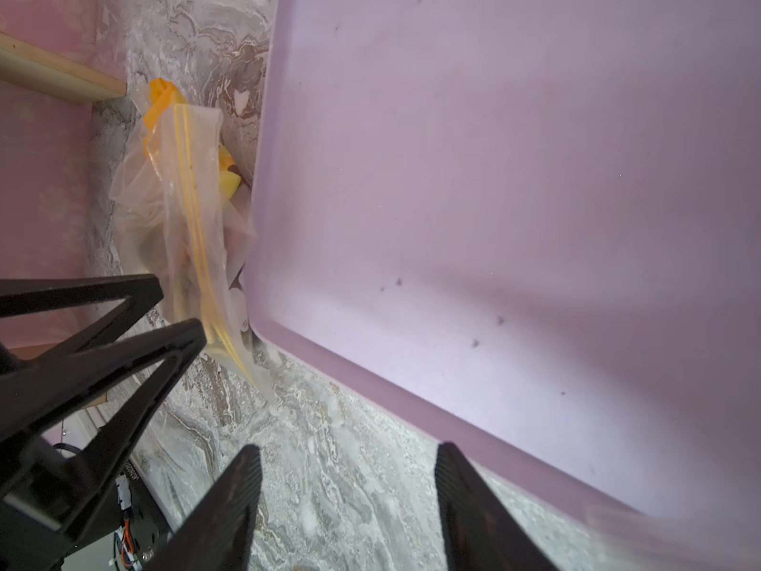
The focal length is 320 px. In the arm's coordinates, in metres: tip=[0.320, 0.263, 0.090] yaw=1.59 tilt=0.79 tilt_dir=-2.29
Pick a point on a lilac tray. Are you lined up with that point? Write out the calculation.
Lilac tray: at (525, 258)
Spot straight below the gripper: (438, 396)
Error right in the picture ≈ 0.038 m
Error up in the picture ≈ 0.060 m
Picture right, in the arm's axes = (cos(yaw), sin(yaw)) = (cos(1.59), sin(1.59)) = (-0.019, 1.000)
Picture up, in the arm's axes = (-sin(yaw), cos(yaw)) = (-1.000, -0.019)
Move = error right · picture right + error up · picture up = 0.038 · (-0.019, 1.000) + 0.060 · (-1.000, -0.019) = (-0.061, 0.037) m
Goal = tip + move = (0.320, 0.263) + (-0.061, 0.037) = (0.259, 0.300) m
Length of the move = √((-0.061)² + 0.037²) = 0.071 m
Lined up (within 0.02 m)? 0.071 ≥ 0.02, so no
